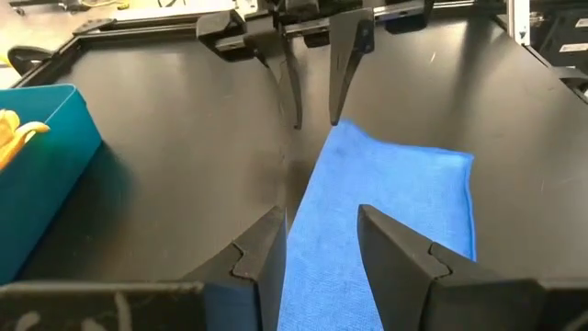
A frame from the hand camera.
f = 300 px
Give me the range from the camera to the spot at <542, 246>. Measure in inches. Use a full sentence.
The scene depth at the spot at <542, 246> is 8.6 inches.

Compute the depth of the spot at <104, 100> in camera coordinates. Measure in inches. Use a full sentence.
The distance between the camera and the spot at <104, 100> comes out to 16.6 inches.

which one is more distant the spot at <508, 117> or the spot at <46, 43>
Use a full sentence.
Of the spot at <508, 117> and the spot at <46, 43>, the one farther from the camera is the spot at <46, 43>.

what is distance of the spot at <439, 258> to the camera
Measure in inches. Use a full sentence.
The depth of the spot at <439, 258> is 2.6 inches.

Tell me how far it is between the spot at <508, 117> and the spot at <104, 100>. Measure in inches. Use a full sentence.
A straight line from the spot at <508, 117> to the spot at <104, 100> would be 20.3 inches long.

